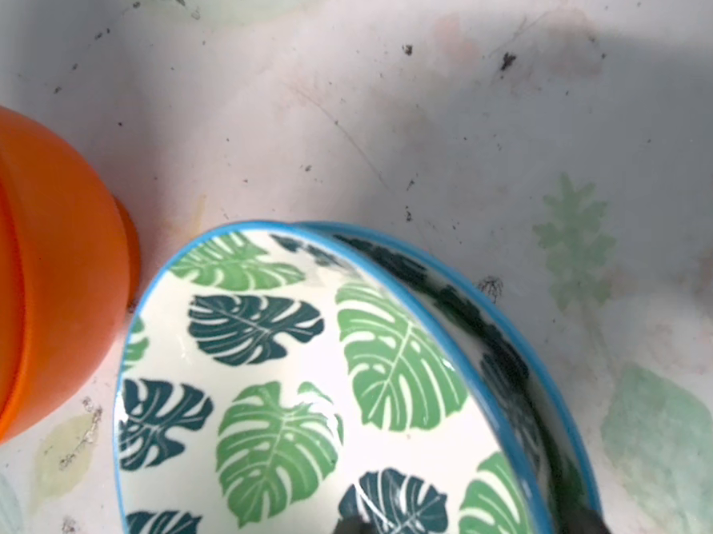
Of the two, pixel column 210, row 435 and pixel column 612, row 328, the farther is pixel column 210, row 435.
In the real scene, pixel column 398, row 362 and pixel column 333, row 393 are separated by 24mm, point to point.
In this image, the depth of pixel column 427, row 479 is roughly 153mm.
